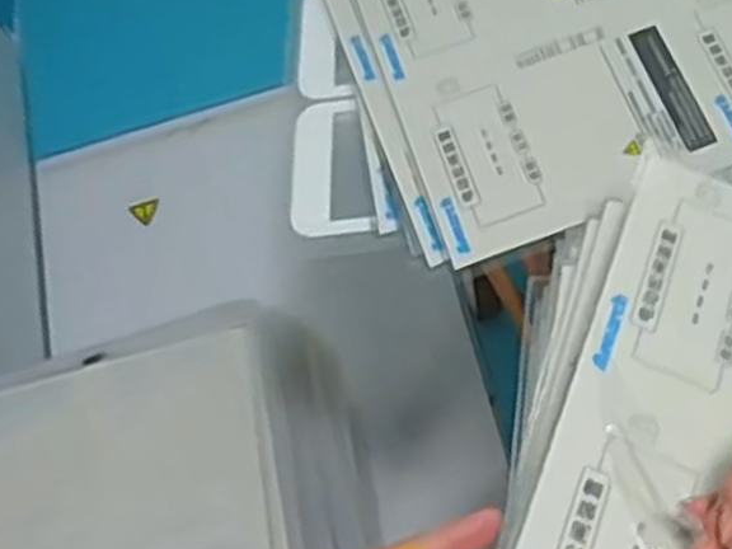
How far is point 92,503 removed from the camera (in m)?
0.952

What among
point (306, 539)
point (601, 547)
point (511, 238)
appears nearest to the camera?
point (601, 547)

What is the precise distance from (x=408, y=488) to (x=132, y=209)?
562 mm

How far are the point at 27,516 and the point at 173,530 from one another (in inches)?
4.98

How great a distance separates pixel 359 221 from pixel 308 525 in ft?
1.265

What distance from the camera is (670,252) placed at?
483mm

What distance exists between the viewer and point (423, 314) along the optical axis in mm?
1190

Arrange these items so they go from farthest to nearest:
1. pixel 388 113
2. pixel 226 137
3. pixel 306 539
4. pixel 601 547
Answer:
pixel 226 137, pixel 306 539, pixel 388 113, pixel 601 547

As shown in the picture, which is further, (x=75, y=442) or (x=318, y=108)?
(x=75, y=442)

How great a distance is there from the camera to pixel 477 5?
2.251ft

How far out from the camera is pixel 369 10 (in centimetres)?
70.8

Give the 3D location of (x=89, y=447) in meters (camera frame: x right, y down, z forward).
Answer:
(-0.229, 0.147, 0.968)

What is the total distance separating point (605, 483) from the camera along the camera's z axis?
42.2 centimetres

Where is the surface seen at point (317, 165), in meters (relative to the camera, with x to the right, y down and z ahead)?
(-0.029, -0.071, 0.671)

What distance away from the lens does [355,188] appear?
0.655 m

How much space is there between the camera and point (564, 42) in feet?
2.155

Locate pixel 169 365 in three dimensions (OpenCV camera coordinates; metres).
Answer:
(-0.168, 0.079, 0.982)

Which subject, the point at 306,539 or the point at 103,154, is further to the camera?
the point at 103,154

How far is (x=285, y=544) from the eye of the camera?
90.7 cm

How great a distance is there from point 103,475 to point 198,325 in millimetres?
154

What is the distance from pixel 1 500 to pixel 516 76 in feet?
1.963

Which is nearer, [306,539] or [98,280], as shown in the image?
[306,539]

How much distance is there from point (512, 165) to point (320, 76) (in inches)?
6.16
